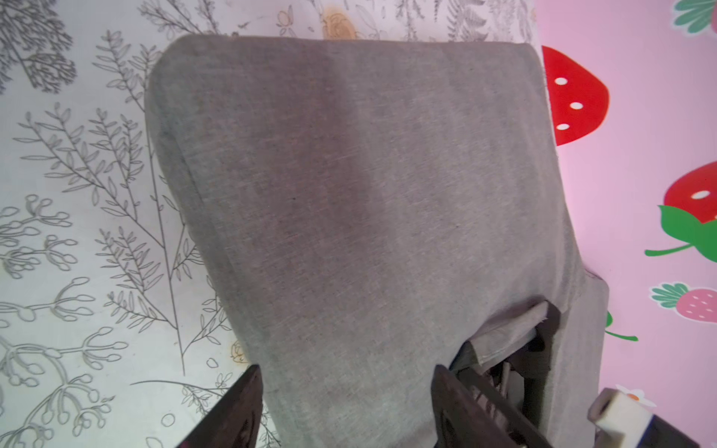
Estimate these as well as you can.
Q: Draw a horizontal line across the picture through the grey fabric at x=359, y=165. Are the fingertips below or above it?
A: Below
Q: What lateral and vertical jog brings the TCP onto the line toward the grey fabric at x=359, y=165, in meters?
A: 0.006 metres to the right; 0.053 metres up
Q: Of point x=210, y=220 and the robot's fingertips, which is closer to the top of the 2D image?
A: Point x=210, y=220
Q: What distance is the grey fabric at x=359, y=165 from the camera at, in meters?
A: Around 0.152 metres
